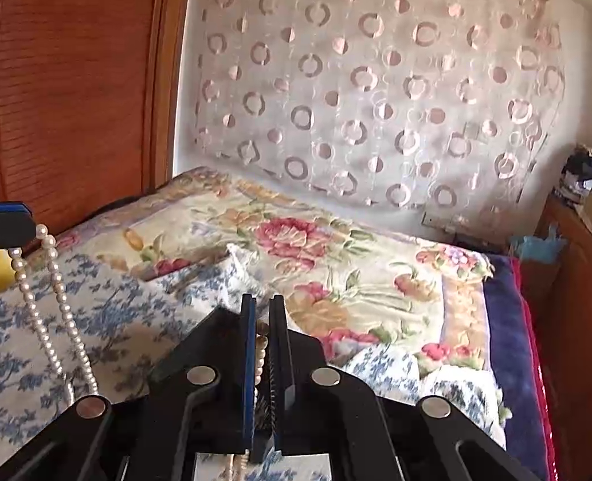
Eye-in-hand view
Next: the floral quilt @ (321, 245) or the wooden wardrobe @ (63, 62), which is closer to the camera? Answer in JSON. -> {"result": "wooden wardrobe"}
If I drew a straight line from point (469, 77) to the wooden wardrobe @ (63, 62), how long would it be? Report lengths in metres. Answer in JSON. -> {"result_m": 1.91}
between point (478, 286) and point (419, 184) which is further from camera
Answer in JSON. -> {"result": "point (419, 184)"}
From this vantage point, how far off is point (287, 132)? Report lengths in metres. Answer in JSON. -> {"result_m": 2.11}
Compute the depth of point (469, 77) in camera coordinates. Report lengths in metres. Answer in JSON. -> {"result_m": 1.65}
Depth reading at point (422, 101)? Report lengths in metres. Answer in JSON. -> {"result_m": 1.80}
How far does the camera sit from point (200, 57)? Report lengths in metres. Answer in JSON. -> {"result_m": 2.04}
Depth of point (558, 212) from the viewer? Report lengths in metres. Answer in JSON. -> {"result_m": 1.60}
